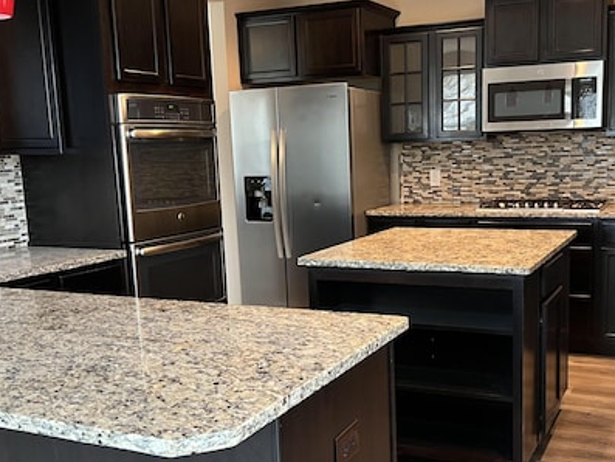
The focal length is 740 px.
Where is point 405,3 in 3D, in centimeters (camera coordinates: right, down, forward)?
(71, -163, 541)

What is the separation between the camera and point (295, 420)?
4.55ft

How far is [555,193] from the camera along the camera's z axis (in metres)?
5.00

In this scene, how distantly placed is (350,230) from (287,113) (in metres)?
0.86

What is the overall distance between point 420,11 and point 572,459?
3.46 metres

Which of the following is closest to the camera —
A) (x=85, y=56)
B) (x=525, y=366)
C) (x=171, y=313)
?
(x=171, y=313)

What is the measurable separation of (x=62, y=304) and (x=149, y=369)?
86cm

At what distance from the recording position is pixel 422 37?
500 centimetres

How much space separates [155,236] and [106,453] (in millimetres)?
2329

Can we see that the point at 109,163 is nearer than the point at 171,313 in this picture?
No

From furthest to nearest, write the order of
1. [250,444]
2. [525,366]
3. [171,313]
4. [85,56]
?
1. [85,56]
2. [525,366]
3. [171,313]
4. [250,444]

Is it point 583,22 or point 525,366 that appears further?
point 583,22

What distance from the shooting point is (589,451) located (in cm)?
307

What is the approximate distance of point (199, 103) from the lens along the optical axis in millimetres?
3940

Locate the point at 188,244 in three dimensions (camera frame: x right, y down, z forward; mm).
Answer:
(-610, 70, 3862)

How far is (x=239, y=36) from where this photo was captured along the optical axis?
17.7ft

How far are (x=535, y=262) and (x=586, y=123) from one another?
87.5 inches

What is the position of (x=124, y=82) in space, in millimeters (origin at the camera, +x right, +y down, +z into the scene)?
(-843, -682, 3544)

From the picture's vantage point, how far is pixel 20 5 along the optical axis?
11.1ft

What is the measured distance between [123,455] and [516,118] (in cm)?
386

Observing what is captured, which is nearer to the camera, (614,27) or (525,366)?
(525,366)

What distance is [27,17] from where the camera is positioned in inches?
135

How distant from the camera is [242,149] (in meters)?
5.13
